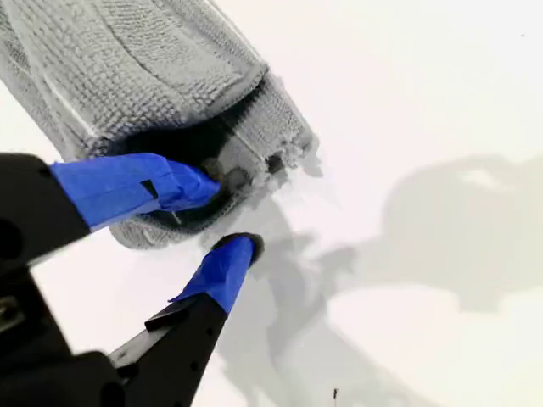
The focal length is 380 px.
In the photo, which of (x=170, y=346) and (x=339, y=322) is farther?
(x=339, y=322)

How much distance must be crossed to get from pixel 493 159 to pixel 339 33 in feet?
0.232

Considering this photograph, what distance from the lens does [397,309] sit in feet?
0.504

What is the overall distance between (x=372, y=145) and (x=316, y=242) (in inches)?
1.77

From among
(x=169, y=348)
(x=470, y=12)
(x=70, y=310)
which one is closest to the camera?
(x=169, y=348)

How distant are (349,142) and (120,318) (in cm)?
14.4

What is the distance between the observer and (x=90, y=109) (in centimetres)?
9.8

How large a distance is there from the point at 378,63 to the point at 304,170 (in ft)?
0.156

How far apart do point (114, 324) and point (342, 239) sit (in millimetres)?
127

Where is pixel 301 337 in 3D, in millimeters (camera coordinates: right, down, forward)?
(12, 59, 167)

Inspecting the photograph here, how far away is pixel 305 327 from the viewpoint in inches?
6.53

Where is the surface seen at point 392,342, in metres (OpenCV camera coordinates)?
(0.048, 0.056, 0.156)

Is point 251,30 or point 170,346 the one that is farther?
point 251,30

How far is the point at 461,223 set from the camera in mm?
143

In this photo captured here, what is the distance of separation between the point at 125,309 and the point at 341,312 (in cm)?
10.9

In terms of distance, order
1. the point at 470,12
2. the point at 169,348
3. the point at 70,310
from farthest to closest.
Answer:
the point at 70,310, the point at 470,12, the point at 169,348

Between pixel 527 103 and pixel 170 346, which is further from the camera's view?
pixel 527 103

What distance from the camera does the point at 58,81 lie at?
98 mm

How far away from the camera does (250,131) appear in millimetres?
134

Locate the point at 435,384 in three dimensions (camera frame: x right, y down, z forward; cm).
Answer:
(6.4, 7.3, 15.4)

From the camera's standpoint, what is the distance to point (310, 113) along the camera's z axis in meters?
0.148

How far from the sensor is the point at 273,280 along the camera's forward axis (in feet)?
0.546

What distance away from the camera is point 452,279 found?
0.480 ft
